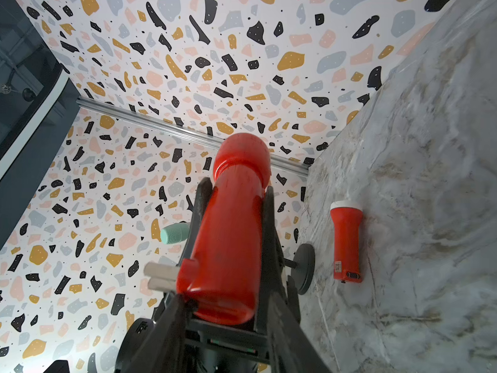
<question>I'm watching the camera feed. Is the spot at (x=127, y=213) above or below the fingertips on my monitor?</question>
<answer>above</answer>
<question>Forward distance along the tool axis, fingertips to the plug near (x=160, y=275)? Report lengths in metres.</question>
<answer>0.010 metres</answer>
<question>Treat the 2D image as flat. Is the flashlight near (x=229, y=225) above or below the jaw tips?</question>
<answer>above</answer>
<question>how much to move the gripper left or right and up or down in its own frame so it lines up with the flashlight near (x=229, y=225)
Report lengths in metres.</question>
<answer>right by 0.001 metres; up by 0.022 metres</answer>
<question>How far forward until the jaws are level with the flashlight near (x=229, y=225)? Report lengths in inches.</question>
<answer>1.0 inches</answer>
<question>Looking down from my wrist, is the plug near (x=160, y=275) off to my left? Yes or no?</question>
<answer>yes</answer>
